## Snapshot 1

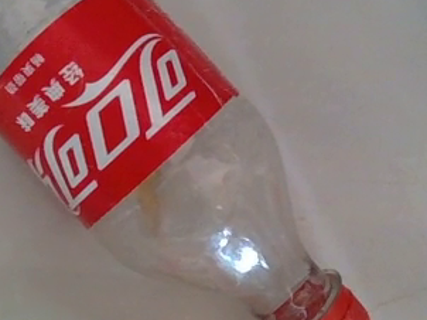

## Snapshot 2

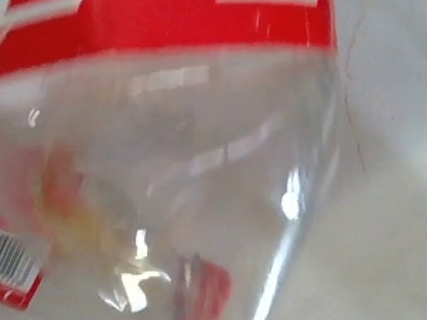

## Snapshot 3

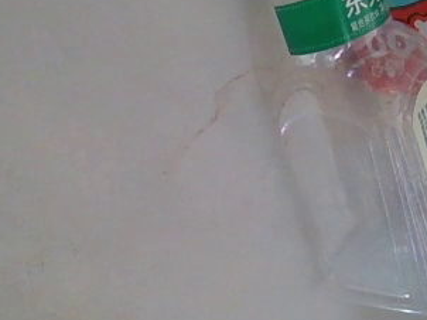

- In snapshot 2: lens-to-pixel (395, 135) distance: 404 mm.
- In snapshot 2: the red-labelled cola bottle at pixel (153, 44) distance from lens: 77 mm.
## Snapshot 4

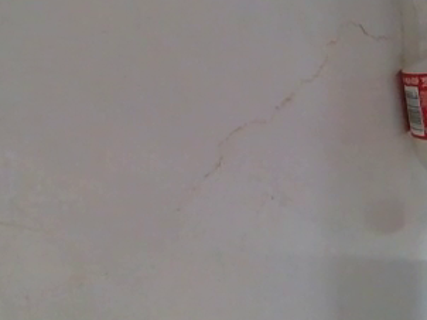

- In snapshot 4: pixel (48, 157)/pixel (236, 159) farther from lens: Pixel (236, 159).
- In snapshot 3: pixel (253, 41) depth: 218 mm.
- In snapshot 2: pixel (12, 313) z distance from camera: 240 mm.
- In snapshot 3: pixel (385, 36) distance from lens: 194 mm.
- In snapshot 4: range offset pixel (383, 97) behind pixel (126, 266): 167 mm.
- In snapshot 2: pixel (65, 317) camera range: 250 mm.
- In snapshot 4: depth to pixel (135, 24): 203 mm.
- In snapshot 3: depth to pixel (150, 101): 180 mm.
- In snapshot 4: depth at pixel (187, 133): 224 mm.
